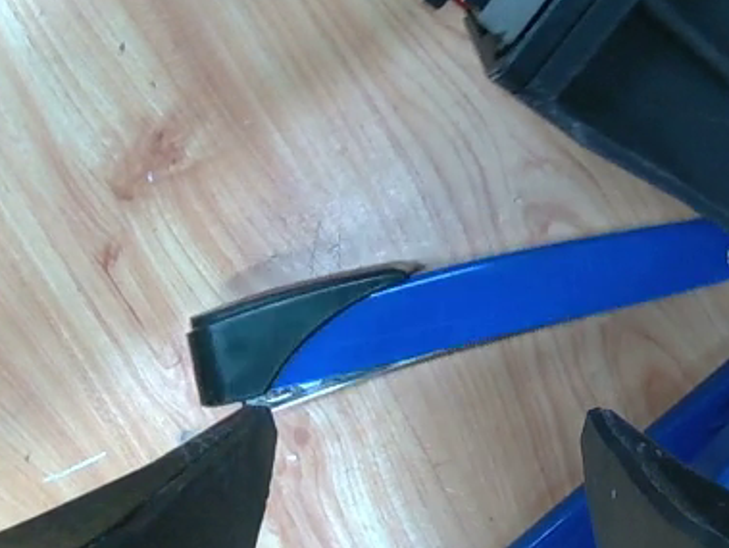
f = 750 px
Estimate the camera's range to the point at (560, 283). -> About 18.1 centimetres
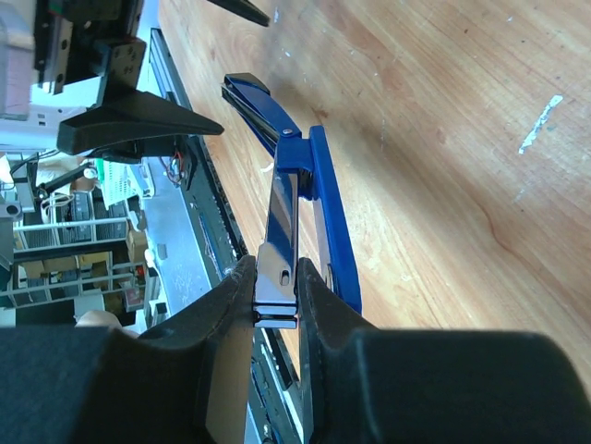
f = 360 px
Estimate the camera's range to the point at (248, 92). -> About 28.2 centimetres
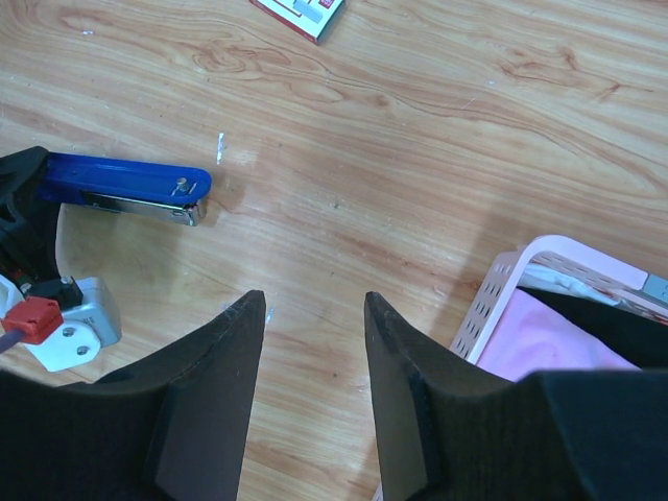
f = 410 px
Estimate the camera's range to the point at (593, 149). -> About 30.0 centimetres
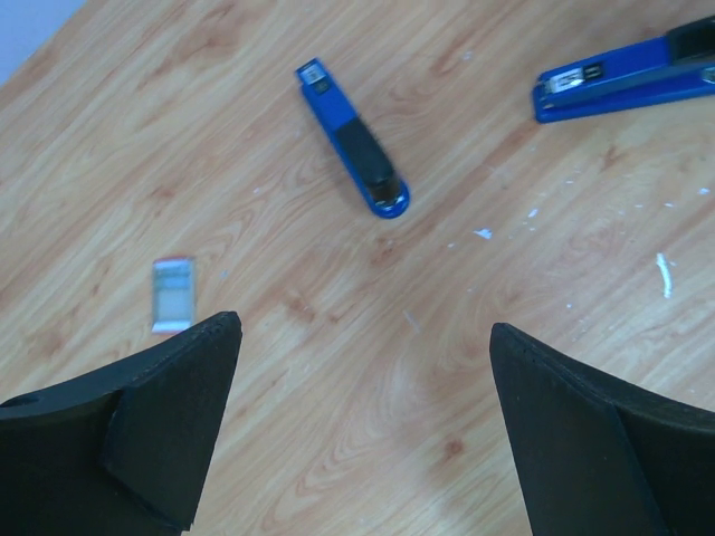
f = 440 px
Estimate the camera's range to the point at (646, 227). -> About 33.6 centimetres
